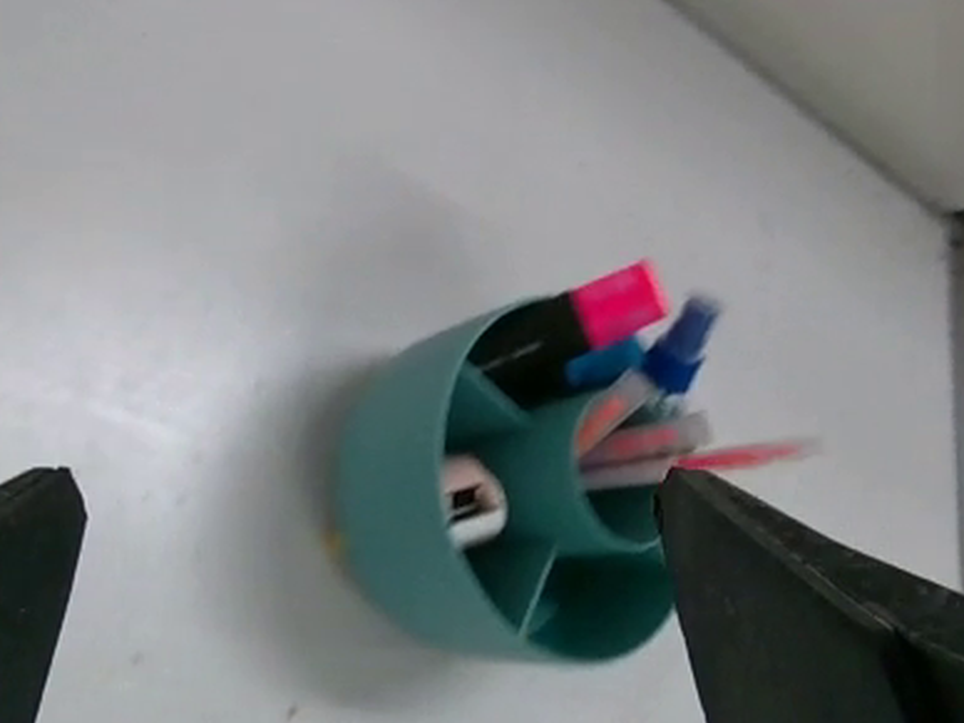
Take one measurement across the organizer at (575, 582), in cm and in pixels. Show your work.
Physical size: about 14.5 cm
Edge pixels: (393, 360), (582, 658)
Size in pixels = sqrt((582 - 393)^2 + (658 - 360)^2) = 353 px
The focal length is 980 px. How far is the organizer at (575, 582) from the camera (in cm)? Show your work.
Distance from the camera = focal length * physical size / size in pixels = 980 * 14.5 / 353 = 40.3 cm
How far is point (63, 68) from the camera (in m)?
0.391
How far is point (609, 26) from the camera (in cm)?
61.6
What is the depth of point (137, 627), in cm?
36.6
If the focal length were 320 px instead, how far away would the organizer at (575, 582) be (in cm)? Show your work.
Distance from the camera = focal length * physical size / size in pixels = 320 * 14.5 / 353 = 13.1 cm
